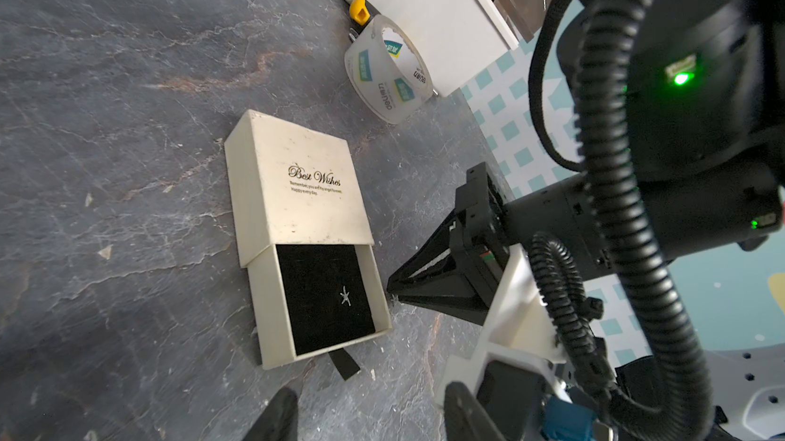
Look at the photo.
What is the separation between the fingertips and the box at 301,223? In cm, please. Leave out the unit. 10.4
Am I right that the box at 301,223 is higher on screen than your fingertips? yes
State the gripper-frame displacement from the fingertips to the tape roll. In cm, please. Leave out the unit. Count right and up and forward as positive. [+1.8, +7.6, +30.6]
